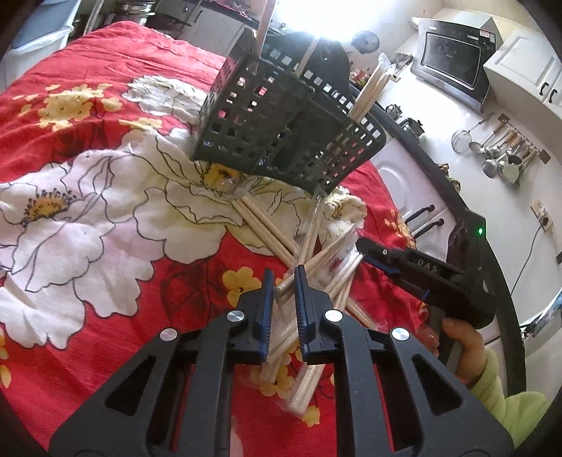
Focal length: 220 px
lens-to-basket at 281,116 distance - 16 centimetres
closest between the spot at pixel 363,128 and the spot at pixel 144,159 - the spot at pixel 144,159
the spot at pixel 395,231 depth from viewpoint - 37 centimetres
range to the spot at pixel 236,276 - 14 centimetres
